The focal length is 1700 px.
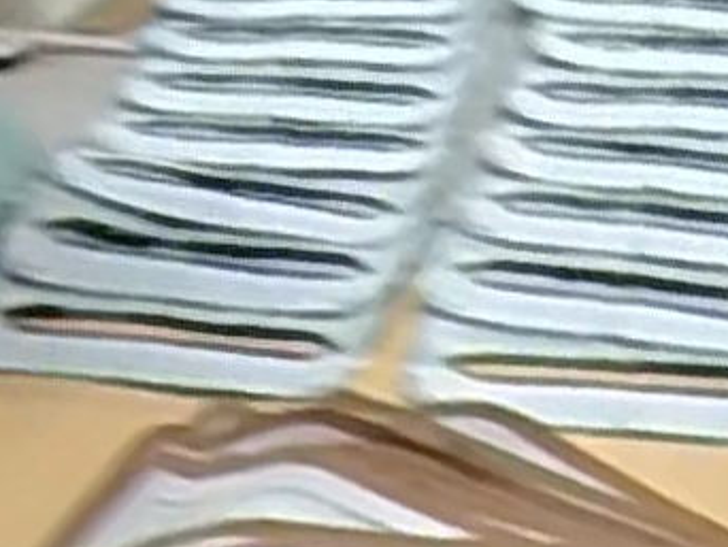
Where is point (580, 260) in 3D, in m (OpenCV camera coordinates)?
(0.104, -0.006, 0.817)

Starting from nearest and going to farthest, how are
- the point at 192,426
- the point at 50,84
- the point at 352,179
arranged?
the point at 192,426 < the point at 352,179 < the point at 50,84

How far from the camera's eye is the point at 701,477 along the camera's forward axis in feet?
2.22

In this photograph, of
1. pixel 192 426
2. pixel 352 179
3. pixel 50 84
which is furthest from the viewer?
pixel 50 84

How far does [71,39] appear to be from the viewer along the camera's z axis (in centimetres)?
108.6

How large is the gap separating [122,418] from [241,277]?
12.3cm

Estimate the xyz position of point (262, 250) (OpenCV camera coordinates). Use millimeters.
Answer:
(-49, -11, 837)

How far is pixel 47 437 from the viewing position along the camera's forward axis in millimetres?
726

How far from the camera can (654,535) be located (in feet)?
2.05

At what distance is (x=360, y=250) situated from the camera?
83.5cm

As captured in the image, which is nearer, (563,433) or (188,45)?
(563,433)

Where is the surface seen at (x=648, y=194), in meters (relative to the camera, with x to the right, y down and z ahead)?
(0.147, -0.041, 0.875)

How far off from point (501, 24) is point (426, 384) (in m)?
0.36

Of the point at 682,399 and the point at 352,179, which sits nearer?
the point at 682,399

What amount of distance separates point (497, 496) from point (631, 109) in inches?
14.31

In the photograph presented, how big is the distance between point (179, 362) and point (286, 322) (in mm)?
54

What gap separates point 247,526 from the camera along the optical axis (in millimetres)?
619

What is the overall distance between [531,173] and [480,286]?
0.379 ft

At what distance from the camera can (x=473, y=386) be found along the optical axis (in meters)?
0.75

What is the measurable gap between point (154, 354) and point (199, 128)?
21.0 cm

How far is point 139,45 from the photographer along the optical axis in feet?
3.53

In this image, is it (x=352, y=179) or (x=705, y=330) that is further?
(x=352, y=179)

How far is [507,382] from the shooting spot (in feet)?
2.47
